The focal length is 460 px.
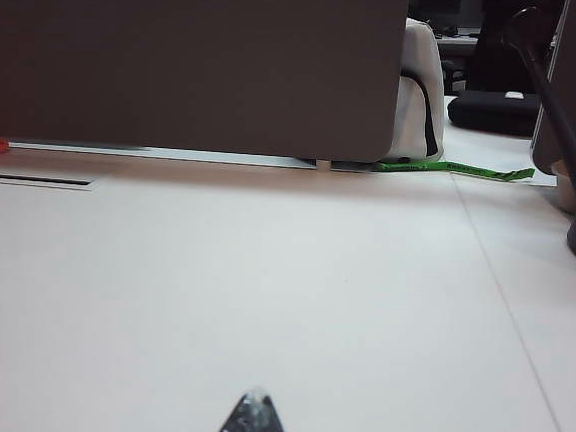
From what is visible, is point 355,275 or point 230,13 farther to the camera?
point 230,13

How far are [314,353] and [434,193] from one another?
386 millimetres

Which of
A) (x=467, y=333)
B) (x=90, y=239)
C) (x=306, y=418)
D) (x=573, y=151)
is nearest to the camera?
(x=306, y=418)

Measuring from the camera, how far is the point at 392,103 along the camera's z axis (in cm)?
67.5

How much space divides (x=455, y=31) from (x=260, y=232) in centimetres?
419.9

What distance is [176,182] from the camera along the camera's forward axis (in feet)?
2.242

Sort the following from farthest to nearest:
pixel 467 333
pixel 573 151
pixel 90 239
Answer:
pixel 573 151 > pixel 90 239 > pixel 467 333

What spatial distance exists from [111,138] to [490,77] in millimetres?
3020

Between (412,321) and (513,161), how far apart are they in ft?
1.772

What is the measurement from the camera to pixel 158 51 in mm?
692

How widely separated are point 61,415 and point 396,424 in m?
0.214

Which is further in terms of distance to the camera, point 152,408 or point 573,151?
point 573,151

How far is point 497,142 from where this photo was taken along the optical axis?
3.002 feet

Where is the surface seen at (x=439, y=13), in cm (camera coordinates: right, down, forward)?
(134.6, -179.7, 406.4)

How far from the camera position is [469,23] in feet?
13.257

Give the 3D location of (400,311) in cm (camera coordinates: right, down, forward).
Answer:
(9.9, 8.4, 40.1)

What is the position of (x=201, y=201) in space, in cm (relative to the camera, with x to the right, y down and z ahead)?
(-11.6, -1.9, 61.7)

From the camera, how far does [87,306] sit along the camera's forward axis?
40.4 centimetres

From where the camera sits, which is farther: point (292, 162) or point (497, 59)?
point (497, 59)

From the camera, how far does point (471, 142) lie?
2.995ft

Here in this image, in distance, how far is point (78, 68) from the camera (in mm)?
723

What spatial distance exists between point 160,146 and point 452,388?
1.958 feet

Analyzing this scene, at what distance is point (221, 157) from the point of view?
0.795 meters
